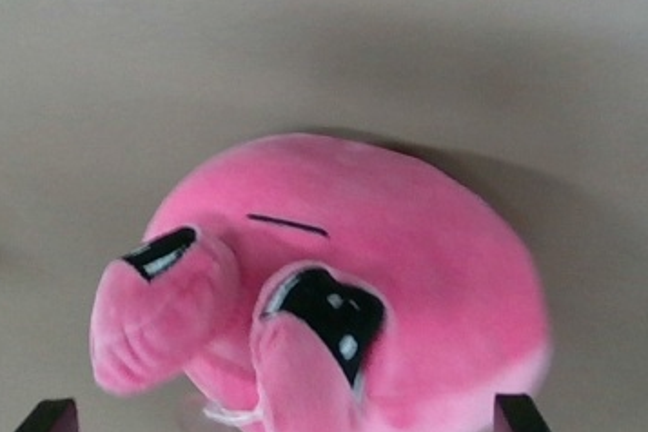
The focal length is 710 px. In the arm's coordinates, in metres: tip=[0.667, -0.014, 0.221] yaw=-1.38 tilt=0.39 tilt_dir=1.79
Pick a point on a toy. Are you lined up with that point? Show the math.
Toy: at (351, 307)
Spot straight below the gripper: (378, 310)
Error right in the image ≈ -0.006 m
Error up in the image ≈ 0.003 m
Image right, in the arm's axes = (cos(yaw), sin(yaw)) = (cos(-1.38), sin(-1.38)) = (0.190, -0.982)
Image up, in the arm's axes = (-sin(yaw), cos(yaw)) = (0.982, 0.190)
Move = error right * image right + error up * image up = -0.006 * (0.190, -0.982) + 0.003 * (0.982, 0.190) = (0.002, 0.006) m
Target = tip + move = (0.667, -0.014) + (0.002, 0.006) = (0.669, -0.008) m
Length of the move = sqrt(0.002^2 + 0.006^2) = 0.006 m
Lined up (within 0.02 m)? 0.006 < 0.02, so yes
